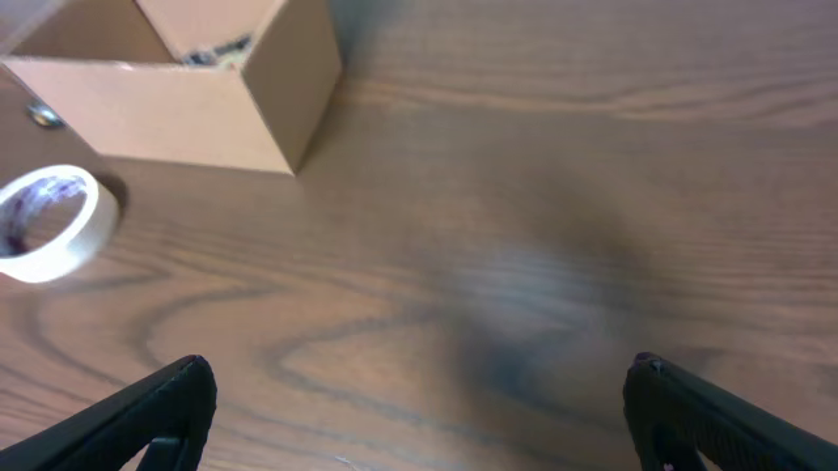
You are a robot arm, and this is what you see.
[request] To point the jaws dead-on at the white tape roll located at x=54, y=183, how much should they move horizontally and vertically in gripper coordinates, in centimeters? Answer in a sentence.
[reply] It's 29.4 centimetres left and 3.3 centimetres down in the gripper's frame.
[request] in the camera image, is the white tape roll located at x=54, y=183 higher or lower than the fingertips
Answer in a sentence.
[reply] In the camera image, the white tape roll located at x=54, y=183 appears higher than the fingertips.
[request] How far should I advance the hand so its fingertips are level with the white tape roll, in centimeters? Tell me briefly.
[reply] Around 25.2 centimetres to go.
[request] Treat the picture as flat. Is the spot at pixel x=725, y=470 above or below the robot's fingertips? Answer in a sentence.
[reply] In the picture, the spot at pixel x=725, y=470 is below the robot's fingertips.
